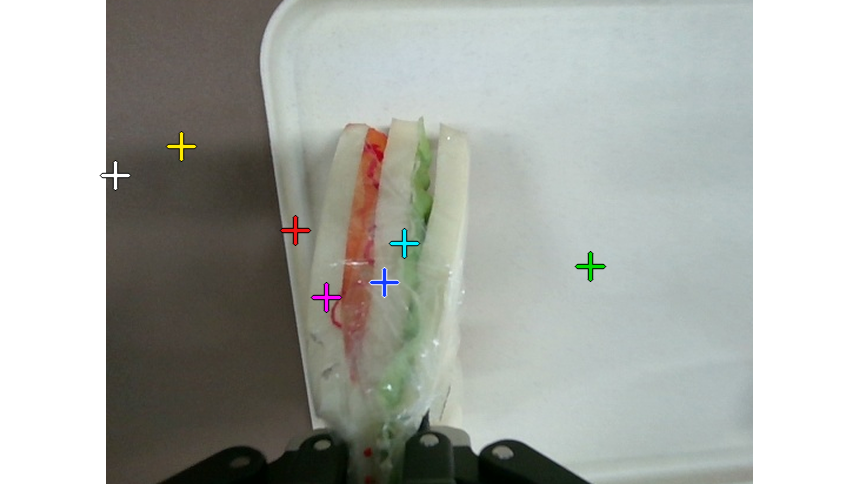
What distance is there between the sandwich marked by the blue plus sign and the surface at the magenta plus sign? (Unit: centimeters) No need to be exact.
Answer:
A string stretched from the sandwich marked by the blue plus sign to the surface at the magenta plus sign would measure 2 centimetres.
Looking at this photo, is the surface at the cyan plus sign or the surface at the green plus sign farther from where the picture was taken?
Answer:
When the surface at the cyan plus sign and the surface at the green plus sign are compared by camera distance, the farther is the surface at the green plus sign.
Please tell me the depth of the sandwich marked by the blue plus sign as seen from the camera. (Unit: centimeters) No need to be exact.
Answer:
The z-distance from the camera to the sandwich marked by the blue plus sign is 14 centimetres.
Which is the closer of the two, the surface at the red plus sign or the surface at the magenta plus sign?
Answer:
Between the surface at the red plus sign and the surface at the magenta plus sign, the one more in the foreground is the surface at the magenta plus sign.
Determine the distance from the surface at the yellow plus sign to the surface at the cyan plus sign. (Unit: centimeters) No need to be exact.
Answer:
The surface at the yellow plus sign and the surface at the cyan plus sign are 13 centimetres apart.
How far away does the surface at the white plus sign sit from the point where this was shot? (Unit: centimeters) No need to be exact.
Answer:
In camera coordinates, the surface at the white plus sign has a depth of 21 centimetres.
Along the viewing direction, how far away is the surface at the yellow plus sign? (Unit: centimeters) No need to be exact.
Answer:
Along the camera's viewing axis, the surface at the yellow plus sign is 21 centimetres out.
